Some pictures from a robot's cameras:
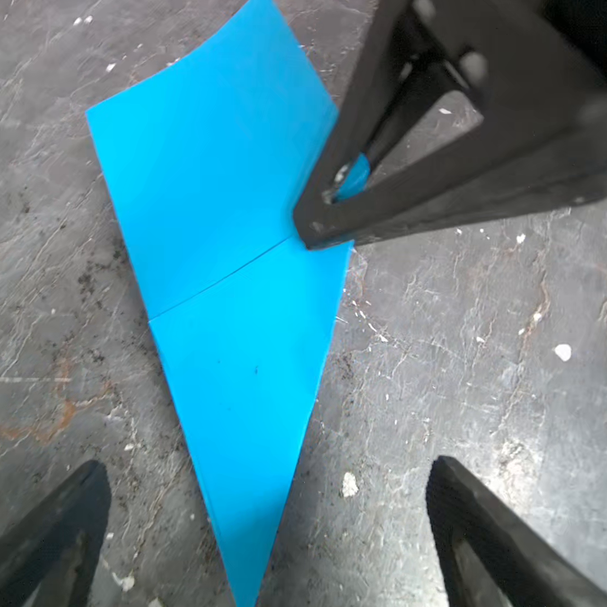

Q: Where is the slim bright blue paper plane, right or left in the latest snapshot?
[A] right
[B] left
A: B
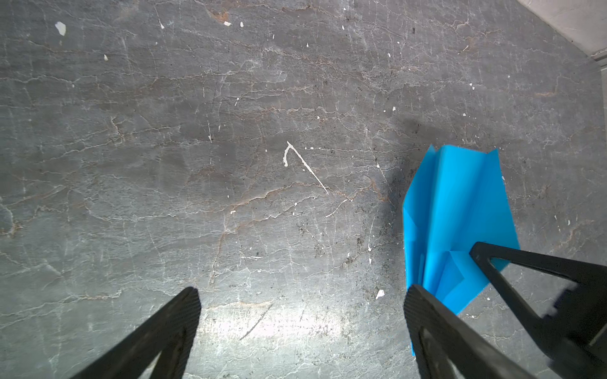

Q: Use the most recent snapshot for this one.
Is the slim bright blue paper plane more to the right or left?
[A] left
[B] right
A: B
